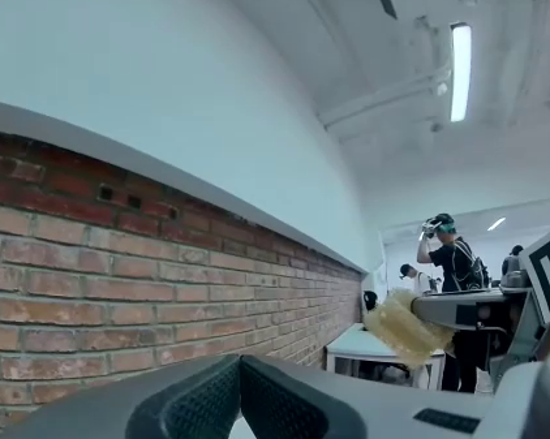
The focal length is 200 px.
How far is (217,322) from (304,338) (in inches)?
27.42

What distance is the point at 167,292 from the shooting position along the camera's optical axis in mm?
444

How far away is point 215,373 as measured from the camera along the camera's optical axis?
2.76 inches

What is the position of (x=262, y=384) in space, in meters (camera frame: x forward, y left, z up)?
(0.072, 0.003, -0.077)

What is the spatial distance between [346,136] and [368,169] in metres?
1.034

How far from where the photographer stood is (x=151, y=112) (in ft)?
1.287

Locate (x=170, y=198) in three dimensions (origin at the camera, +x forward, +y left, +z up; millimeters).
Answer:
(531, 303, 71)

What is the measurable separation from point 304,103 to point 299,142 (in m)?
0.698

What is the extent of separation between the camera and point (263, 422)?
0.210 feet

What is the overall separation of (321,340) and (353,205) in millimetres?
1770

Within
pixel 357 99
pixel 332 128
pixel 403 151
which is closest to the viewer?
pixel 357 99

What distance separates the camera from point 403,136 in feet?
8.972

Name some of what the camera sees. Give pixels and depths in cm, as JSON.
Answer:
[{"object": "sponge", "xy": [404, 326], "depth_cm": 19.3}]

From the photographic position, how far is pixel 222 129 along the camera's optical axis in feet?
1.983

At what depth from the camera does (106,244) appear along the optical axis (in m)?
0.347

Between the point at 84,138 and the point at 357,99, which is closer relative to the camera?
the point at 84,138

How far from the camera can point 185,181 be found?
1.581 feet

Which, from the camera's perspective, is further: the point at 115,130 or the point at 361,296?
the point at 361,296
